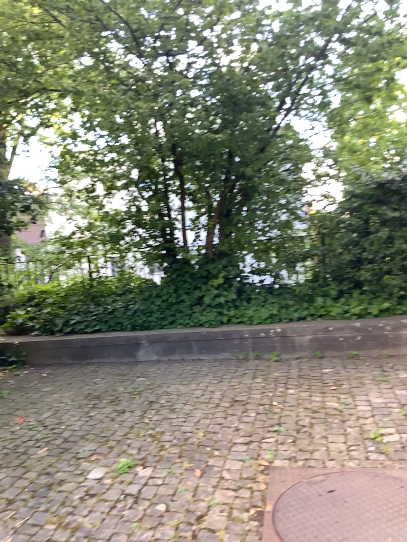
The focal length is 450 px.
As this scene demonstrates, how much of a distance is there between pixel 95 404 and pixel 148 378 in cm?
69

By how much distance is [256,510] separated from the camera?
2.18m

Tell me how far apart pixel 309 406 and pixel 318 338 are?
1407 millimetres

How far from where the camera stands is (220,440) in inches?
117

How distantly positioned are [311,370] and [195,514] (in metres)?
2.33

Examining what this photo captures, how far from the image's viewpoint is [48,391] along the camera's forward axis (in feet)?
13.7

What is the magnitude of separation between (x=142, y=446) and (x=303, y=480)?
108 centimetres

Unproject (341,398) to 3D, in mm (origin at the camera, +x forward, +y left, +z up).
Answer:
(3514, -1089, -1045)

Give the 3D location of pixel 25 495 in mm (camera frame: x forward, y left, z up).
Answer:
(2424, 959, -1249)

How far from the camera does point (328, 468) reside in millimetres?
2529

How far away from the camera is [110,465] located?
271 cm

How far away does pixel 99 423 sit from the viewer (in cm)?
338

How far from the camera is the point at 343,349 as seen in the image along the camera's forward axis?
455cm

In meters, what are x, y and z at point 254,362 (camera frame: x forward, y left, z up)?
(4.70, -0.54, -1.02)

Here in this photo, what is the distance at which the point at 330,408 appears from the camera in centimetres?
334

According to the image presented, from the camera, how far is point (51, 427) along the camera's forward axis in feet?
11.0
